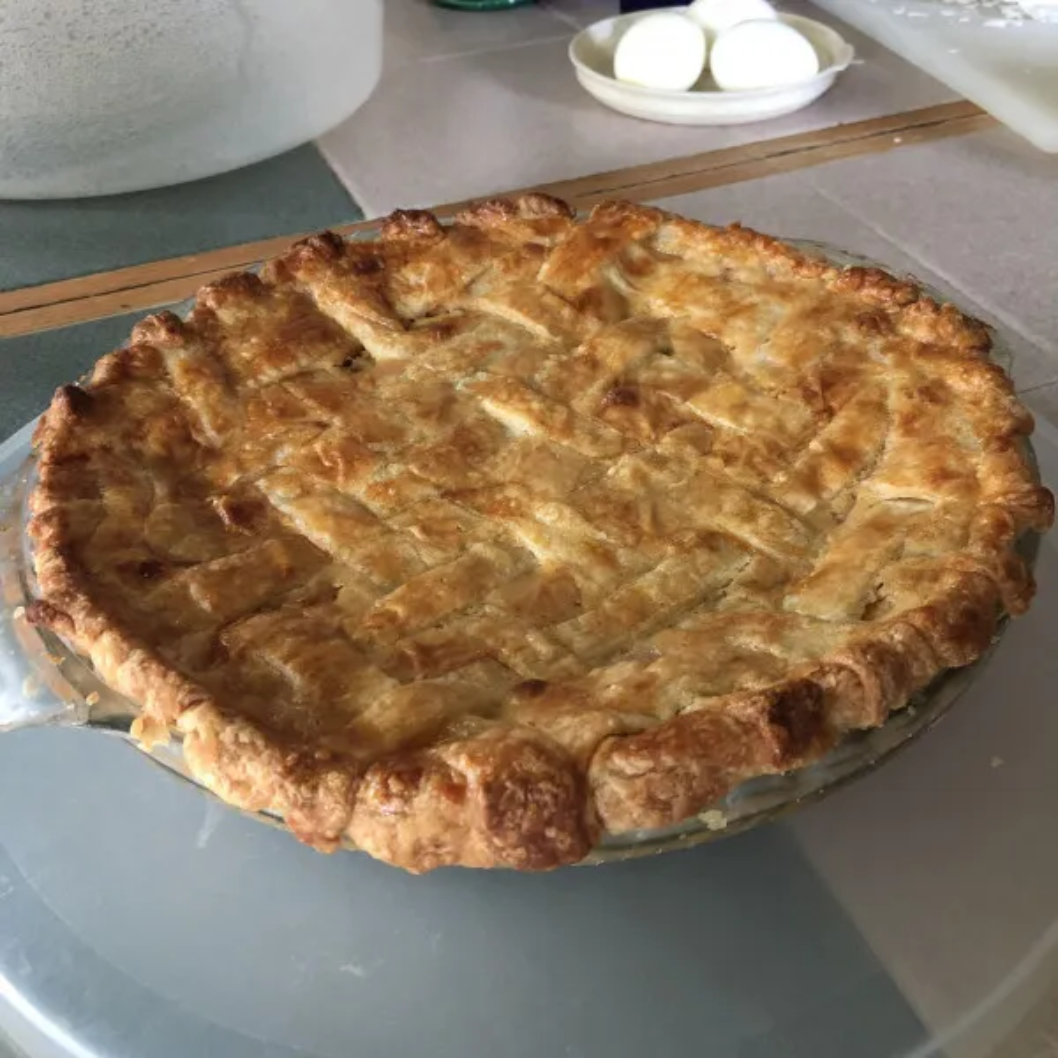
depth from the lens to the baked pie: 57.4 cm
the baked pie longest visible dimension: 28.8 cm
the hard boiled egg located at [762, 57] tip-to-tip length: 4.8 cm
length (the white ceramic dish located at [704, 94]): 11.5 cm
